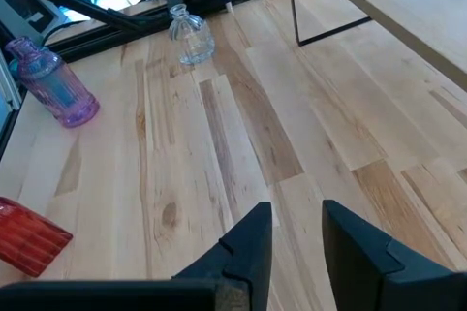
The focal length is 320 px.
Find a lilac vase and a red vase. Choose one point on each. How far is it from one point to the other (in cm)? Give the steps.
Lilac vase: at (46, 77), depth ≈ 42.8 cm
Red vase: at (8, 231), depth ≈ 29.5 cm
Offset across the image ≈ 19.0 cm
Depth offset = 42.8 - 29.5 = 13.3 cm
Distance = √(offset across the image² + depth offset²) = √(19.0² + 13.3²) = 23.2 cm
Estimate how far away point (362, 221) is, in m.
0.09
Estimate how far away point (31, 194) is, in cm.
40.7
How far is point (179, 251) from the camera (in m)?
0.31
